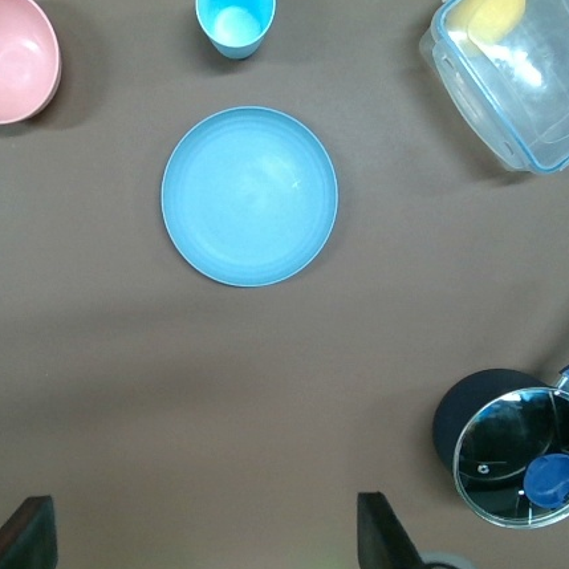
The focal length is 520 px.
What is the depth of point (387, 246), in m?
0.61
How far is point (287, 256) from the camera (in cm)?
60.4
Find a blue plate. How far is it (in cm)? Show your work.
Position in the image: (248, 182)
Opposite edges: (250, 108), (250, 285)
Size in pixels = 285 - 108 = 177 px
Real size ≈ 19.9 cm
Distance = focal length * real size / size in pixels = 520 * 19.9 / 177 = 58.5 cm
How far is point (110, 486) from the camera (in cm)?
67.1
